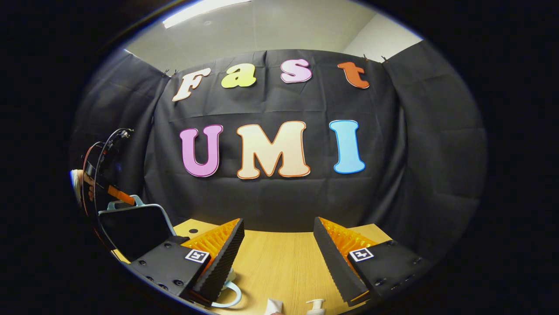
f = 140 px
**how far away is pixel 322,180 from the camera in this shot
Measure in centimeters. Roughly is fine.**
Looks like 65 cm.

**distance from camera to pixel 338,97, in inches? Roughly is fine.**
About 27 in.

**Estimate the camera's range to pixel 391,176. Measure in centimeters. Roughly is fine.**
The camera is 62 cm from pixel 391,176.

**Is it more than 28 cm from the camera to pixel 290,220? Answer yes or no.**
yes

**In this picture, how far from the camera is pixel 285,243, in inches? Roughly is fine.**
I'd say 21 in.

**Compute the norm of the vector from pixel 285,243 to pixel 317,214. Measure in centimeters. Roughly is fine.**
Straight line: 22 cm.

